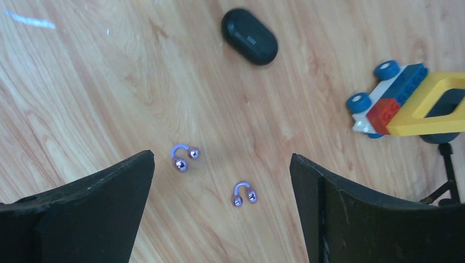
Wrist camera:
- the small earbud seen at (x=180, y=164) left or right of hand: left
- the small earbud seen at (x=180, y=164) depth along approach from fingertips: 4.1 centimetres
